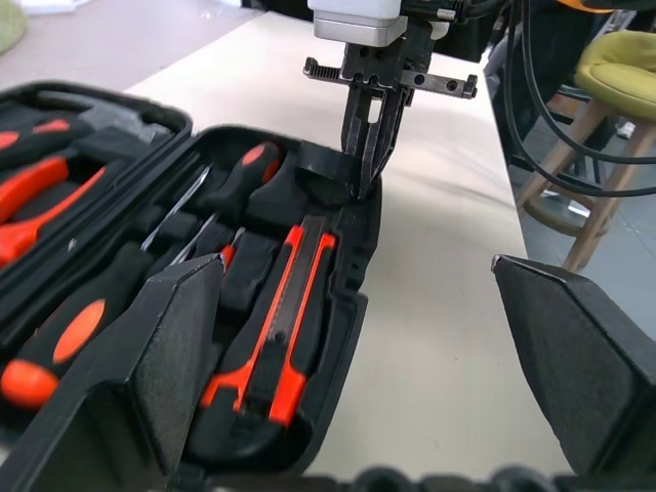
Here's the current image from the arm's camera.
1. Which is farther away in this picture, the surface at (470, 92) or the surface at (589, 416)?
surface at (470, 92)
2. Camera distance of the surface at (502, 186)? [inches] Number only.
13.8
3. Camera-to-surface at (38, 396) range? [inches] Number only.
5.5
4. From this vantage point, how far off is the surface at (113, 199)? [inches] Number only.
8.5
5. With the surface at (316, 377) as zero, what's the depth of the surface at (216, 238)? [inches] Number only.
2.0
